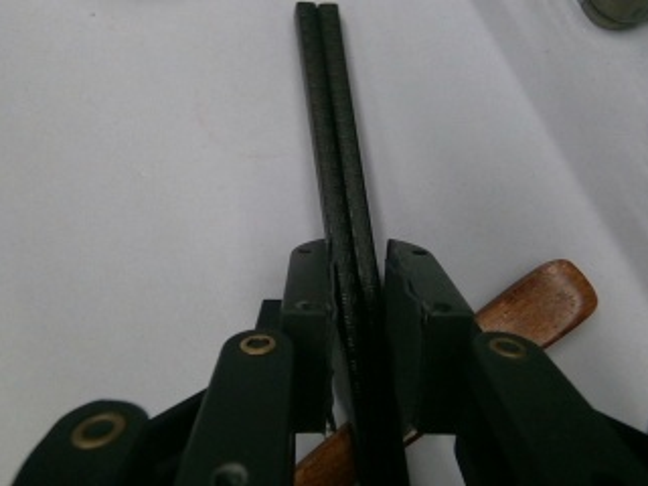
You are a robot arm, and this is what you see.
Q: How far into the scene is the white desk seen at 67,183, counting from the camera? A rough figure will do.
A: It's roughly 12 cm from the lens.
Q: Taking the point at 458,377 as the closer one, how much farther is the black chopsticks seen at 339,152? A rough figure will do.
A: It's 5 cm deeper.
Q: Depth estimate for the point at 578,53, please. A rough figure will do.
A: I'd say 13 cm.
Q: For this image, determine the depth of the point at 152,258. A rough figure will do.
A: Maybe 11 cm.
